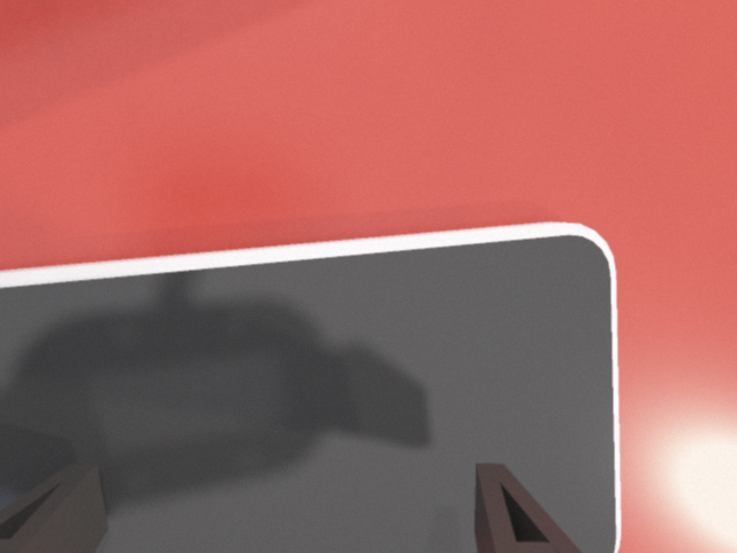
**Question:** How far should the hand move laterally to line up with the phone (m)?
**Answer:** right by 0.004

**Question:** Before approaching point (659, 325), how far must I move horizontally and vertically to be lined up (m)?
**Answer:** right by 0.070, up by 0.014

**Question:** For point (492, 278), give the up-or-down offset from the gripper's boresight in the wrist image. Use m.
**Answer:** up by 0.028

**Question:** Work out how much the end effector should move sideways and vertically to point at point (133, 139). Use m.
**Answer:** left by 0.027, up by 0.052

**Question:** Where does point (492, 278) sit laterally compared with the fingertips (m)?
**Answer:** right by 0.034

**Question:** How much approach distance remains between the fingertips and the phone (m)? Digits only.
**Answer:** 0.014

**Question:** would 0.02 meters of forward travel leave the gripper short of point (659, 325)
**Answer:** yes

**Question:** How far forward, along the gripper's axis, is point (133, 139) from the tips of the jaws (m)? Digits only.
**Answer:** 0.023

